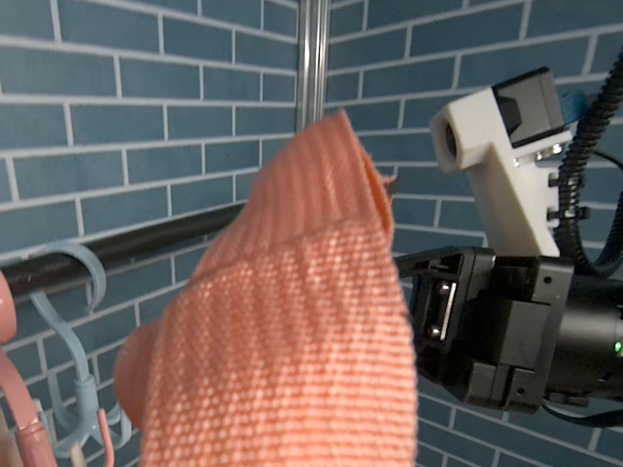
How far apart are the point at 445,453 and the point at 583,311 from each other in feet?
2.039

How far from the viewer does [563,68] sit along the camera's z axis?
604 mm

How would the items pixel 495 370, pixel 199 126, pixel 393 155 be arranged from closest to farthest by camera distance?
pixel 495 370, pixel 199 126, pixel 393 155

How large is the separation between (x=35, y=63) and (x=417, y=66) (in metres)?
0.498

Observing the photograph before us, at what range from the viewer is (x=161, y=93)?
0.477 metres

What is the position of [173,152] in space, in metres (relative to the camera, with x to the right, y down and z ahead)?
(-0.168, -0.090, 0.504)

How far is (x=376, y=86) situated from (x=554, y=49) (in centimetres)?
20.1

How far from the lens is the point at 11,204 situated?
1.098 feet

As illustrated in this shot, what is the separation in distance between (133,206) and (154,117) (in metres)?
0.097

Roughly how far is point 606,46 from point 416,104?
19.1 centimetres

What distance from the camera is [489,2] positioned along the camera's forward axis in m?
0.628

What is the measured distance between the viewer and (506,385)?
0.640 ft

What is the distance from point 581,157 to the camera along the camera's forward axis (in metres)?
0.228

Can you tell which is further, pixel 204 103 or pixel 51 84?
pixel 204 103

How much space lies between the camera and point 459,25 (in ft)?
2.118

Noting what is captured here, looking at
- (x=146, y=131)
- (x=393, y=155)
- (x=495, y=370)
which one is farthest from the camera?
(x=393, y=155)

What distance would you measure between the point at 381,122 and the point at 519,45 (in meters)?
0.170

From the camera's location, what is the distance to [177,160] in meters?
0.510

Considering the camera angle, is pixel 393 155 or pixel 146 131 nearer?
pixel 146 131

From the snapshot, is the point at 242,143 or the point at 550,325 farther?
the point at 242,143

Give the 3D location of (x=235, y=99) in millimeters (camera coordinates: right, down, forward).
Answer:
(-108, -166, 594)

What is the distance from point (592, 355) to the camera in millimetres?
197

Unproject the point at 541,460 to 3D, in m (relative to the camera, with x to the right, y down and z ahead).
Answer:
(0.310, 0.303, 0.671)
